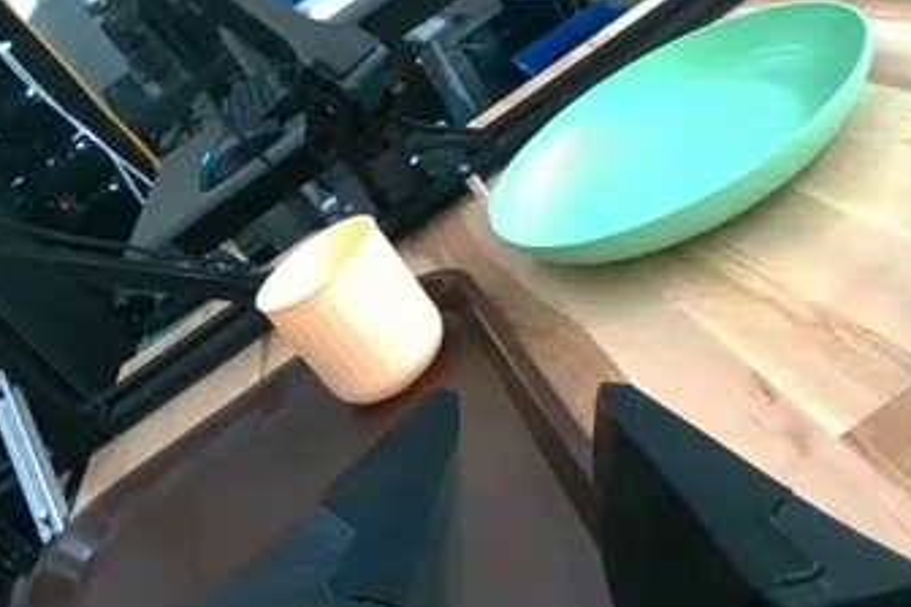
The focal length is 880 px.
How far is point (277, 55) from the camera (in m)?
0.717
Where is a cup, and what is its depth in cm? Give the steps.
Pixel: (342, 299)
Edge pixels: (301, 355), (411, 272)
Apparent span = √((411 − 301)² + (355 − 272)²) = 138 px
Actual span ≈ 8.3 cm
Distance = focal length × actual span ÷ apparent span = 880 × 8.3 ÷ 138 = 52.9 cm
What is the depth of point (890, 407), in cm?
32.1
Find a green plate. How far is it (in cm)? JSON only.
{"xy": [690, 134], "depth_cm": 59.5}
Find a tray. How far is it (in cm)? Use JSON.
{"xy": [155, 543], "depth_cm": 56.7}
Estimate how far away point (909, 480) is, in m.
0.292
